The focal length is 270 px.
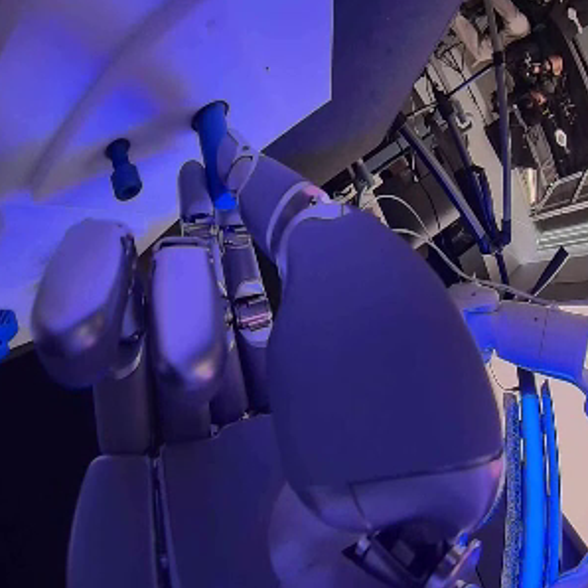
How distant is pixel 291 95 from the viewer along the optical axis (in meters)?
0.17

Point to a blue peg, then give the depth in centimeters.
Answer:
[208, 139], 11.5 centimeters

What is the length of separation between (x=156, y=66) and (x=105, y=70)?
2.1 cm

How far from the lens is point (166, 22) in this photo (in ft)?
0.22

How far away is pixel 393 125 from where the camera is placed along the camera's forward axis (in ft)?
1.65

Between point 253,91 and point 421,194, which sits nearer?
point 253,91

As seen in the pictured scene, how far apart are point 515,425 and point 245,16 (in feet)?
2.48

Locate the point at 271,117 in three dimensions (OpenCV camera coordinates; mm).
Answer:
(-17, -104, 178)

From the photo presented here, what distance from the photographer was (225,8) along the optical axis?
0.08 meters

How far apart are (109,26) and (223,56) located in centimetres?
5.6

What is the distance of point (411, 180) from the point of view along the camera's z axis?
1.41m

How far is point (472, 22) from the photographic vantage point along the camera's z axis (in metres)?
1.43

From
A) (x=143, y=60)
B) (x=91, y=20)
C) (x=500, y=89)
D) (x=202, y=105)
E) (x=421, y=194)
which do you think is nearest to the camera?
(x=91, y=20)

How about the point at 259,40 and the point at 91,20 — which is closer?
the point at 91,20

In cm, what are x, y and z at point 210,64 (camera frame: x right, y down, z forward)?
(-3.8, -8.2, 9.7)

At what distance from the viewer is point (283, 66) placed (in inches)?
5.18

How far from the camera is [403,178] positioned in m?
1.46
